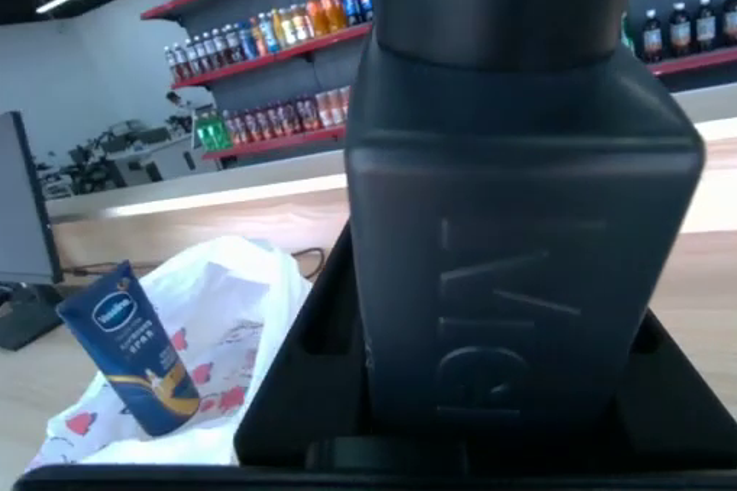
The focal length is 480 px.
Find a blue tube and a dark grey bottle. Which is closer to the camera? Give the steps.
Blue tube: at (109, 317), depth: about 43.6 cm
Dark grey bottle: at (524, 145), depth: about 4.8 cm
Compare the depths: 4.8 < 43.6
Closer: dark grey bottle
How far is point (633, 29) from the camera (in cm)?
176.2
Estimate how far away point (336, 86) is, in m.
2.468
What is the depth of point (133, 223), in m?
0.942
